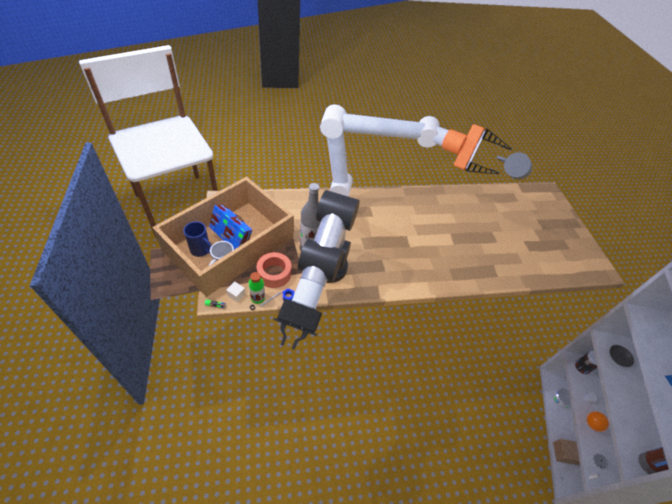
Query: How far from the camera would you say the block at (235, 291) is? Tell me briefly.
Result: Roughly 4.2 feet from the viewpoint.
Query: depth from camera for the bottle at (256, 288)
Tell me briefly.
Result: Close to 4.0 feet.
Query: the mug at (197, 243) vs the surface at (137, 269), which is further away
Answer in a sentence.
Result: My answer is the surface at (137, 269).
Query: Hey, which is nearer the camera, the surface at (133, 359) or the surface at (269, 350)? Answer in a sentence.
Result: The surface at (133, 359) is nearer the lens.
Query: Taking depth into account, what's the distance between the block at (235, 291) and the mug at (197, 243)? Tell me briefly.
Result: Estimated: 0.7 feet.
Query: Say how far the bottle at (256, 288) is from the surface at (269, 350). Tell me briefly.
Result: ~2.7 feet
